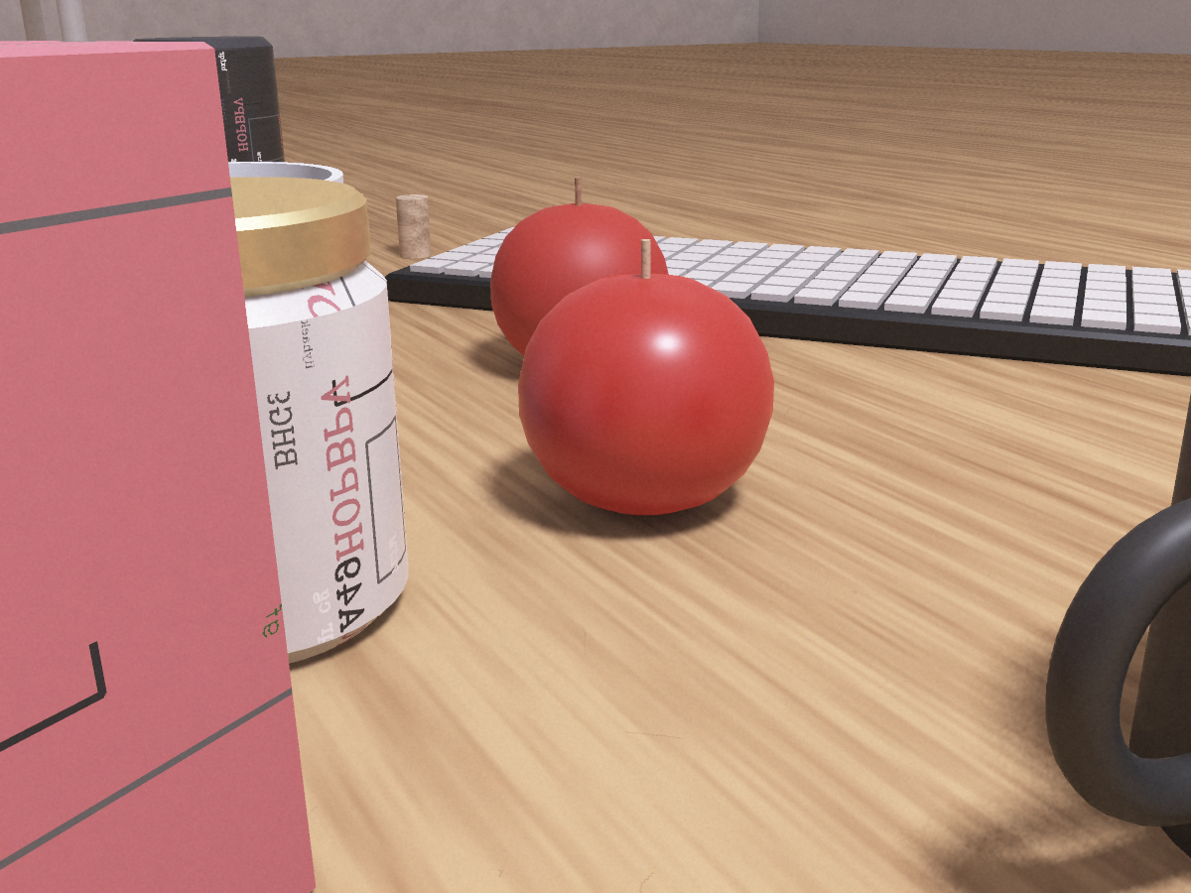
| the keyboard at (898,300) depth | 48.7 centimetres |
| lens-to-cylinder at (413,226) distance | 65.8 centimetres |
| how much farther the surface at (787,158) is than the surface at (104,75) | 95.3 centimetres |
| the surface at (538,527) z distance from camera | 31.8 centimetres |
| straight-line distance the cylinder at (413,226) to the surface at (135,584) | 53.1 centimetres |
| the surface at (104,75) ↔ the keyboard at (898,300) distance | 40.0 centimetres |
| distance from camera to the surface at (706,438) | 29.3 centimetres |
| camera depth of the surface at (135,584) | 14.7 centimetres |
